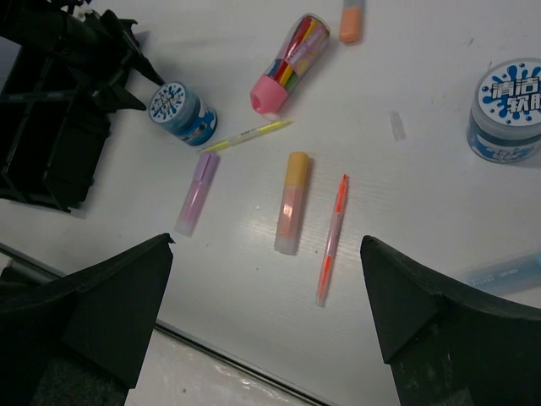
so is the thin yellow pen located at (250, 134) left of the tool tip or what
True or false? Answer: True
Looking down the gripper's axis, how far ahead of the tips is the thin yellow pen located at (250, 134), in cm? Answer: 27.1 centimeters
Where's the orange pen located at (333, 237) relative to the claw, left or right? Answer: Right
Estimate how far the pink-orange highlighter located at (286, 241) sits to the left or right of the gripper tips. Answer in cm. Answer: Right 1.4 centimeters
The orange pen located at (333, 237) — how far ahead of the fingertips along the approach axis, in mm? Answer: 119 millimeters
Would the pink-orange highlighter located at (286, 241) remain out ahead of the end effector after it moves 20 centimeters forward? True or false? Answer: False
